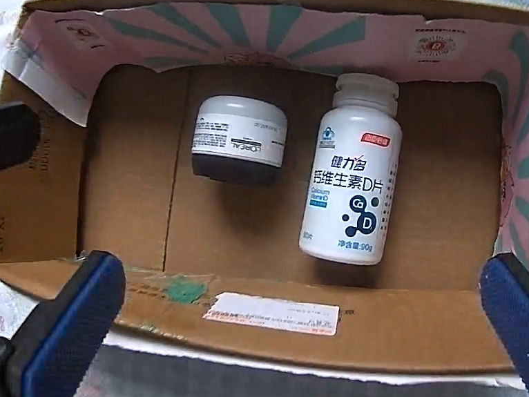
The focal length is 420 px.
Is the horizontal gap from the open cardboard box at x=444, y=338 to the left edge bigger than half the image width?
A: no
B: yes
B
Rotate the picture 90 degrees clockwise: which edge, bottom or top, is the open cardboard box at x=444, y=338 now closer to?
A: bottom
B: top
A
